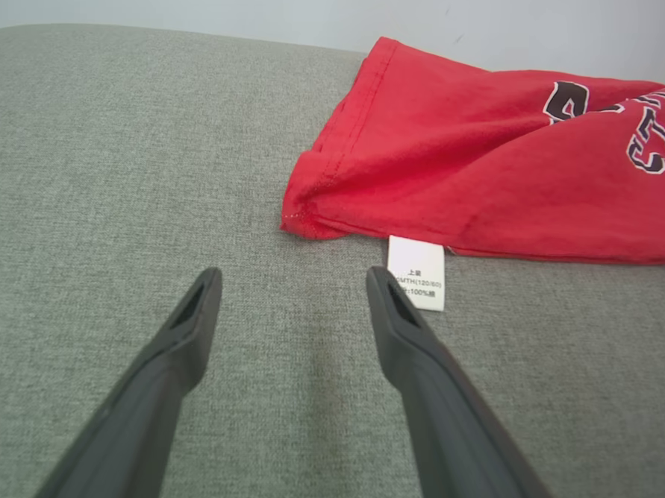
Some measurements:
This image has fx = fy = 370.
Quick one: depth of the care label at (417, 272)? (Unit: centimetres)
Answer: 17.0
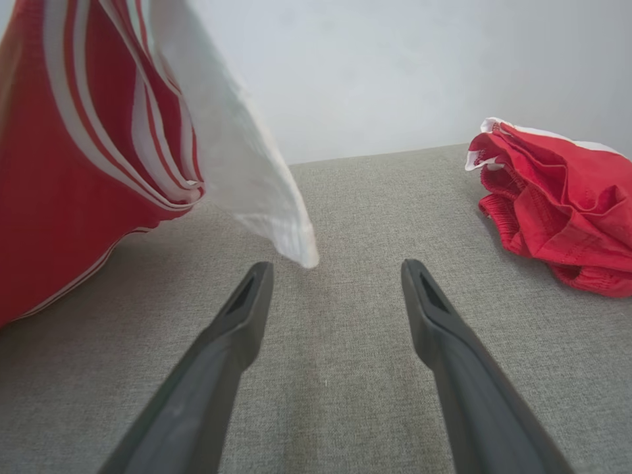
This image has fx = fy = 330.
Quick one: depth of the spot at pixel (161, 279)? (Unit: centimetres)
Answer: 24.0
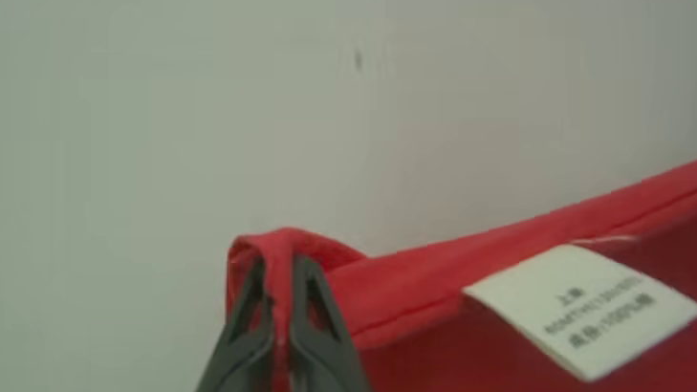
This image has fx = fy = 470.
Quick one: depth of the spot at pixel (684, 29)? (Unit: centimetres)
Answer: 39.6
